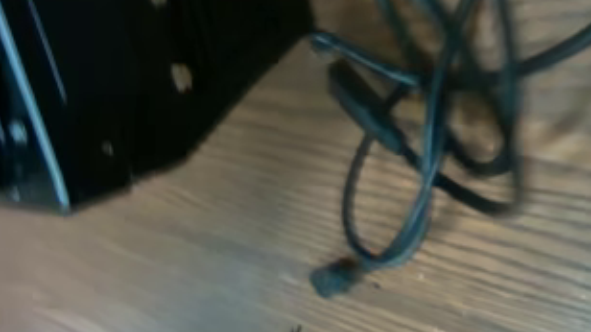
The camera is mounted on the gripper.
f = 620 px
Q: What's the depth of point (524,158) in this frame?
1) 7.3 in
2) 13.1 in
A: 1
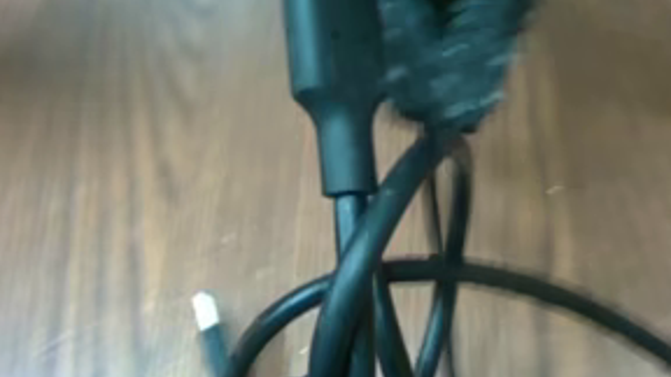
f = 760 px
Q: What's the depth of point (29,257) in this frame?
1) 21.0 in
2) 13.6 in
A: 2
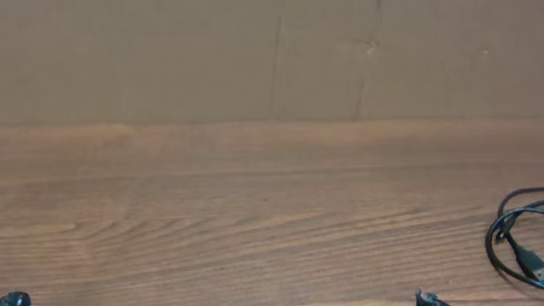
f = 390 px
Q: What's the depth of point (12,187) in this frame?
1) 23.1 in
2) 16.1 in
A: 2
